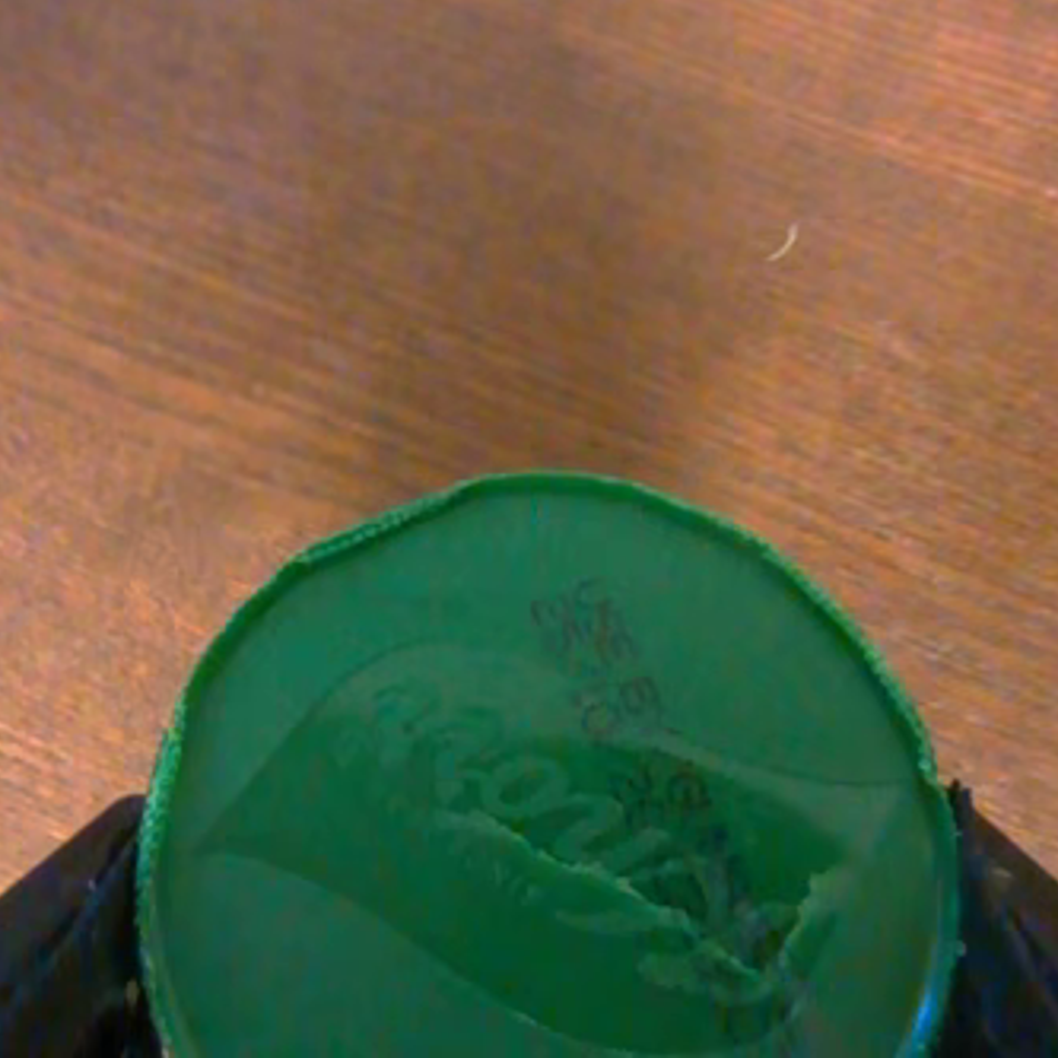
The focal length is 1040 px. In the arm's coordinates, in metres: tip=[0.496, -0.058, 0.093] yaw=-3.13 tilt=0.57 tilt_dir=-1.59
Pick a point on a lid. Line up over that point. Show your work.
Lid: pixel (548, 824)
Where the gripper would land: (519, 860)
Error right in the picture ≈ 0.001 m
Error up in the picture ≈ 0.007 m
Picture right, in the arm's axes = (cos(yaw), sin(yaw)) = (cos(-3.13), sin(-3.13)) = (-1.000, -0.012)
Picture up, in the arm's axes = (-sin(yaw), cos(yaw)) = (0.012, -1.000)
Move = error right × picture right + error up × picture up = 0.001 × (-1.000, -0.012) + 0.007 × (0.012, -1.000) = (-0.001, -0.007) m
New position = tip + move = (0.496, -0.058) + (-0.001, -0.007) = (0.495, -0.065) m
Distance to move = √((-0.001)² + (-0.007)²) = 0.007 m
Lined up already (within 0.02 m)? 0.007 < 0.02, so yes
